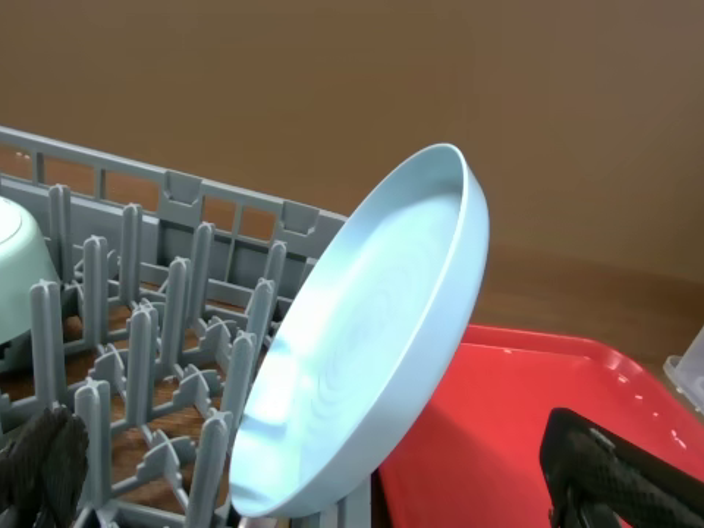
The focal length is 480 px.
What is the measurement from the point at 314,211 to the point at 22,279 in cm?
21.0

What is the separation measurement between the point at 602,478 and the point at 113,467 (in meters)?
0.25

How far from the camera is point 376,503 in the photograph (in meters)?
0.28

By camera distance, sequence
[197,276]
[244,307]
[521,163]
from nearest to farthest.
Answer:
[197,276] < [244,307] < [521,163]

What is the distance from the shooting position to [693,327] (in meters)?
0.62

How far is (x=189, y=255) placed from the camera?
1.318 ft

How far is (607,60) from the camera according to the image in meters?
0.58

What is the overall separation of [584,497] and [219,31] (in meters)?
0.54

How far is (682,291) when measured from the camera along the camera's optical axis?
728mm

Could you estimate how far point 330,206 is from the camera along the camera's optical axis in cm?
62.8

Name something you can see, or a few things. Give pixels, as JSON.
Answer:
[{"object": "large pale-blue plate", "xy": [373, 338]}]

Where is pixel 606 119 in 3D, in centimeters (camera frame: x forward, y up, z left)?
(62.1, 18.2, -31.8)

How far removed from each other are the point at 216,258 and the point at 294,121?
232 mm

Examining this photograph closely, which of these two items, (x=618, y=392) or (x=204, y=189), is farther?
(x=618, y=392)

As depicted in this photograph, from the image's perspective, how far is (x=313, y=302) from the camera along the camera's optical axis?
26.3cm

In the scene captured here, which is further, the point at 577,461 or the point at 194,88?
the point at 194,88

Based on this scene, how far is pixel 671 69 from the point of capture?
0.60m

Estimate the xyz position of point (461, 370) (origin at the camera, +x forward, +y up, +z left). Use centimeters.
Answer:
(41.2, -9.0, -9.2)
